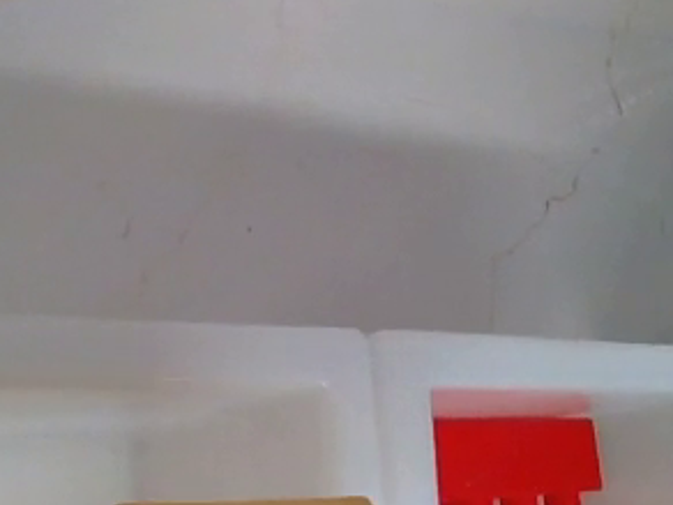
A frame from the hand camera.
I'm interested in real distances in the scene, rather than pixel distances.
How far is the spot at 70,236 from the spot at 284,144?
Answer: about 7.3 cm
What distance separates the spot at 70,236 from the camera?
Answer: about 21.3 cm
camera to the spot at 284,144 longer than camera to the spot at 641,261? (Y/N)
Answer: N
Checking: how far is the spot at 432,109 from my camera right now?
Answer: about 30.0 cm
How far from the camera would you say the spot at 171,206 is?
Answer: about 23.2 cm
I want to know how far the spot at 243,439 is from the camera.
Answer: about 16.5 cm
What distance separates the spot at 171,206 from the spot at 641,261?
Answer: about 18.4 cm
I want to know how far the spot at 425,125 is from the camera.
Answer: about 29.6 cm
